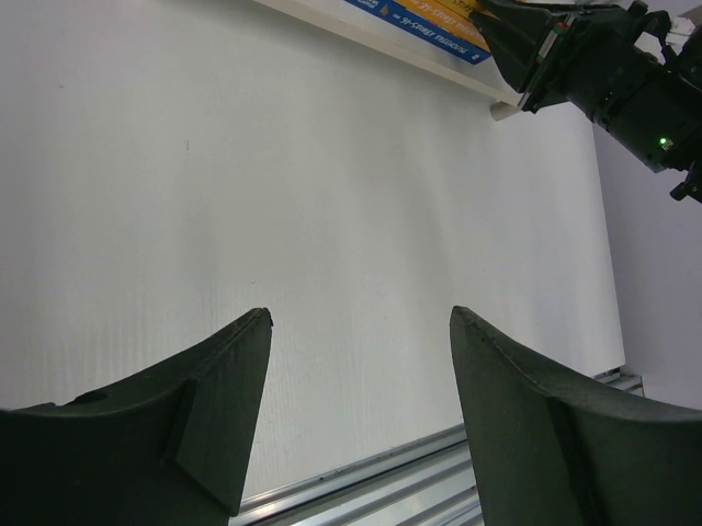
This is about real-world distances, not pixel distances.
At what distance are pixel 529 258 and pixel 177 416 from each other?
60.1cm

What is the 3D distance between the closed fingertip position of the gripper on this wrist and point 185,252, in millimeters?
216

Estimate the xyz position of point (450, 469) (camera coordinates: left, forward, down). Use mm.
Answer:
(-102, 462, 224)

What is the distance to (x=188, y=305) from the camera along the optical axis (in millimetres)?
317

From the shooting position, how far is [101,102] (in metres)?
0.297

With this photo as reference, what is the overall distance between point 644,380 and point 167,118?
0.878 metres

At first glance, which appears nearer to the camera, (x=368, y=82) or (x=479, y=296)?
(x=368, y=82)

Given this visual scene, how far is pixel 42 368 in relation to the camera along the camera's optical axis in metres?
0.260

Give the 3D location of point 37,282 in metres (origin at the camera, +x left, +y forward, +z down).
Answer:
(0.198, 0.264, 0.012)

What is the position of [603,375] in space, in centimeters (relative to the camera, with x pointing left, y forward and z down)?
(-41.7, 71.5, 18.8)

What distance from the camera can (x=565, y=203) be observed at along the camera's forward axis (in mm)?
696

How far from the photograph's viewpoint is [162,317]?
1.001 feet

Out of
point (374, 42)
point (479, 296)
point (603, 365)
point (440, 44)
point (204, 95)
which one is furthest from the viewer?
point (603, 365)

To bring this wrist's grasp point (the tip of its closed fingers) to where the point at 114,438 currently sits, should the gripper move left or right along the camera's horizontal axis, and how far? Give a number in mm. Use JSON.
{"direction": "left", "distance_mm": 34}

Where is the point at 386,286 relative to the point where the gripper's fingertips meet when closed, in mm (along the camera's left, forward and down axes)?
(-30, 289, 4)

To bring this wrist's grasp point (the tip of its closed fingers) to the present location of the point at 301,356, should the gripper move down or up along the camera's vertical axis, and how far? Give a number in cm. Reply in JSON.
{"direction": "down", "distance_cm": 6.1}

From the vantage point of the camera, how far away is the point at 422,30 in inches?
15.85

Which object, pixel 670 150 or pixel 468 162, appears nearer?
pixel 670 150

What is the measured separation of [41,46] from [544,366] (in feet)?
1.159

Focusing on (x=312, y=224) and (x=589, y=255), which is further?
(x=589, y=255)

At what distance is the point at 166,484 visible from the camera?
0.237 feet

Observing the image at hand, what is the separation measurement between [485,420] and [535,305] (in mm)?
543

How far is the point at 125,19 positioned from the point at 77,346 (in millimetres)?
239

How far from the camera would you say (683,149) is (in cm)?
29.9

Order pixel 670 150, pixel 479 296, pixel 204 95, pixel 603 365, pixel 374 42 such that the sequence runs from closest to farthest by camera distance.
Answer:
pixel 670 150 → pixel 204 95 → pixel 374 42 → pixel 479 296 → pixel 603 365

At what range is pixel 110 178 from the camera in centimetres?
29.5

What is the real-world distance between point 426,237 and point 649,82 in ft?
0.799
